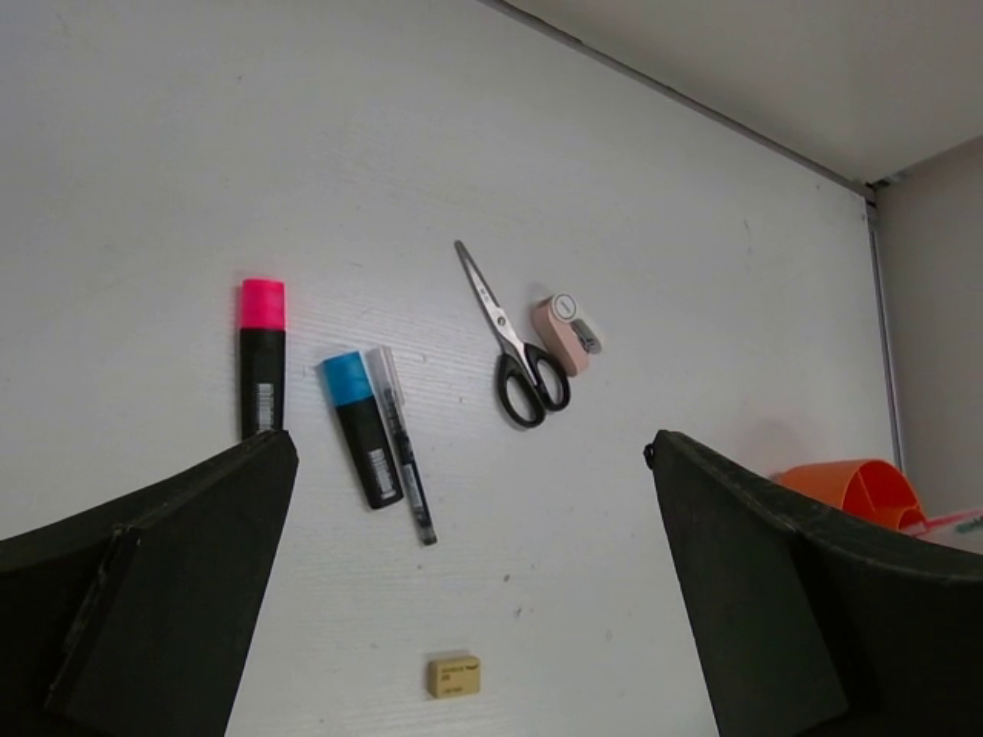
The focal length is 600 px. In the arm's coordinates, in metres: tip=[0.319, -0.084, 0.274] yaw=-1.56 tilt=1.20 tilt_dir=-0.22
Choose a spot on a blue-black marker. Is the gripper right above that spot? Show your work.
Blue-black marker: pixel (360, 429)
Going straight down, the gripper lands at: (274, 493)
Error right in the image ≈ 0.048 m
Error up in the image ≈ 0.041 m
Image right, in the arm's axes = (cos(yaw), sin(yaw)) = (cos(-1.56), sin(-1.56)) = (0.011, -1.000)
Image up, in the arm's axes = (-sin(yaw), cos(yaw)) = (1.000, 0.011)
Move = error right × image right + error up × image up = 0.048 × (0.011, -1.000) + 0.041 × (1.000, 0.011) = (0.042, -0.048) m
Goal = tip + move = (0.319, -0.084) + (0.042, -0.048) = (0.361, -0.132) m
Length of the move = √(0.042² + (-0.048)²) = 0.064 m
Lined up (within 0.02 m)? 0.064 ≥ 0.02, so no
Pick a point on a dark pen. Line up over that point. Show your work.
Dark pen: pixel (403, 447)
Going straight down, the gripper lands at: (274, 493)
Error right in the image ≈ 0.081 m
Error up in the image ≈ 0.032 m
Image right, in the arm's axes = (cos(yaw), sin(yaw)) = (cos(-1.56), sin(-1.56)) = (0.011, -1.000)
Image up, in the arm's axes = (-sin(yaw), cos(yaw)) = (1.000, 0.011)
Move = error right × image right + error up × image up = 0.081 × (0.011, -1.000) + 0.032 × (1.000, 0.011) = (0.033, -0.081) m
Goal = tip + move = (0.319, -0.084) + (0.033, -0.081) = (0.352, -0.165) m
Length of the move = √(0.033² + (-0.081)²) = 0.087 m
Already lined up (within 0.02 m)? 0.087 ≥ 0.02, so no
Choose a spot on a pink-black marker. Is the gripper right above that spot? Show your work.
Pink-black marker: pixel (261, 356)
Going straight down, the gripper lands at: (274, 493)
Error right in the image ≈ -0.016 m
Error up in the image ≈ 0.081 m
Image right, in the arm's axes = (cos(yaw), sin(yaw)) = (cos(-1.56), sin(-1.56)) = (0.011, -1.000)
Image up, in the arm's axes = (-sin(yaw), cos(yaw)) = (1.000, 0.011)
Move = error right × image right + error up × image up = -0.016 × (0.011, -1.000) + 0.081 × (1.000, 0.011) = (0.081, 0.017) m
Goal = tip + move = (0.319, -0.084) + (0.081, 0.017) = (0.400, -0.067) m
Length of the move = √(0.081² + 0.017²) = 0.083 m
Lined up (within 0.02 m)? 0.083 ≥ 0.02, so no
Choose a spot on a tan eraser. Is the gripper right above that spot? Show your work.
Tan eraser: pixel (455, 673)
Going straight down, the gripper lands at: (274, 493)
Error right in the image ≈ 0.124 m
Error up in the image ≈ -0.116 m
Image right, in the arm's axes = (cos(yaw), sin(yaw)) = (cos(-1.56), sin(-1.56)) = (0.011, -1.000)
Image up, in the arm's axes = (-sin(yaw), cos(yaw)) = (1.000, 0.011)
Move = error right × image right + error up × image up = 0.124 × (0.011, -1.000) + (-0.116) × (1.000, 0.011) = (-0.115, -0.125) m
Goal = tip + move = (0.319, -0.084) + (-0.115, -0.125) = (0.204, -0.209) m
Length of the move = √((-0.115)² + (-0.125)²) = 0.170 m
Lined up (within 0.02 m)? 0.170 ≥ 0.02, so no
